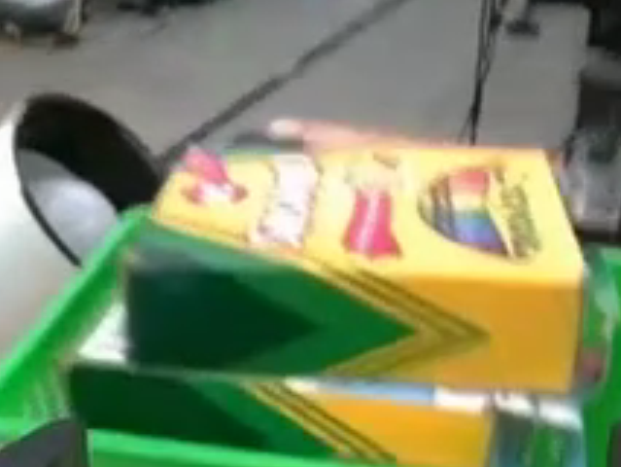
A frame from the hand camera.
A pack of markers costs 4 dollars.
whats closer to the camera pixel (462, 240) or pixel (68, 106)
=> pixel (462, 240)
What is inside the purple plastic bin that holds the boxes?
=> The bin is green, not purple; it holds yellow and green boxes.
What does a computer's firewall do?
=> A firewall monitors network traffic and blocks connections that aren't allowed.
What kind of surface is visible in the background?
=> The background shows a plain grey surface with a dark line running across it.
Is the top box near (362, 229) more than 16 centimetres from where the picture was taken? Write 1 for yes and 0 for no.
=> 1
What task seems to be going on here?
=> Picking or placing boxes in a bin
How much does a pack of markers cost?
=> A pack of markers costs 4 dollars.
